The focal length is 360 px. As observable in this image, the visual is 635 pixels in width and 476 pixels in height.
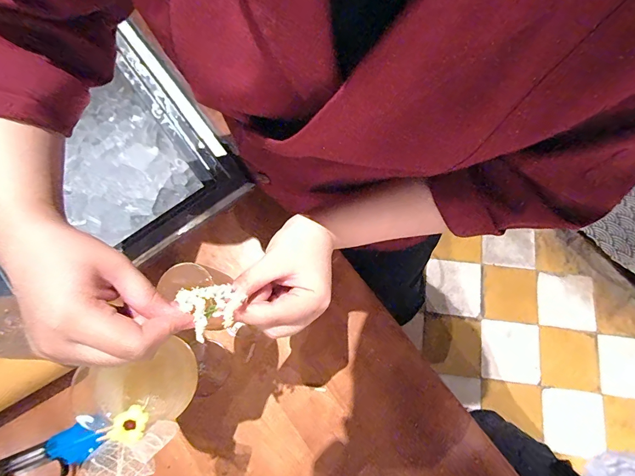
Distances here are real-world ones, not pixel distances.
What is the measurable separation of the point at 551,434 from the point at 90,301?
4.715 feet

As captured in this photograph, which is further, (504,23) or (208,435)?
(208,435)

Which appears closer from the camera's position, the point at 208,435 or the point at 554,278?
the point at 208,435

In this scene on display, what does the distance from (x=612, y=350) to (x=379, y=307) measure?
1278 mm

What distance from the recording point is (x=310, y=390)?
47.3 cm

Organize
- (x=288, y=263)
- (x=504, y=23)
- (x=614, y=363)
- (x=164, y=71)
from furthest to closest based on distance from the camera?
(x=614, y=363) → (x=164, y=71) → (x=288, y=263) → (x=504, y=23)

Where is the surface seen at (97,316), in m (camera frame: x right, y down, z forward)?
(-0.129, 0.046, 0.213)

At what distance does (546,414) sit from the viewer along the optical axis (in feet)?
4.00

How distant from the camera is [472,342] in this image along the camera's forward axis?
1.30m

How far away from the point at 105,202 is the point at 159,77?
0.753 feet

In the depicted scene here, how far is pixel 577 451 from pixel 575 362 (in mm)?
311

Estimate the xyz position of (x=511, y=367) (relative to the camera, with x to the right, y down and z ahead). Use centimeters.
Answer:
(68.1, 45.3, 127.4)

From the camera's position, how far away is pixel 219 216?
0.54m

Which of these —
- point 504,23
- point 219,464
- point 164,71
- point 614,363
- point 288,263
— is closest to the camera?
point 504,23

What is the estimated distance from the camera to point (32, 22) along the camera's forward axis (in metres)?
0.27

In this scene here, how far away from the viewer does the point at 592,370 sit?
1.28m

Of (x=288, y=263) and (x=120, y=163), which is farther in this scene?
(x=120, y=163)

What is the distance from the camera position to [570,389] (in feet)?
4.14

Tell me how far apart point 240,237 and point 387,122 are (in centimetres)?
35.6

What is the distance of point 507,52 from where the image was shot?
18.9 centimetres

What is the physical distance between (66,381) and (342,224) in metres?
0.44

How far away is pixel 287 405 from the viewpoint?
47.0 cm

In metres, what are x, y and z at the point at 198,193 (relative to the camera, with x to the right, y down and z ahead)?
(-0.185, -0.069, 0.565)
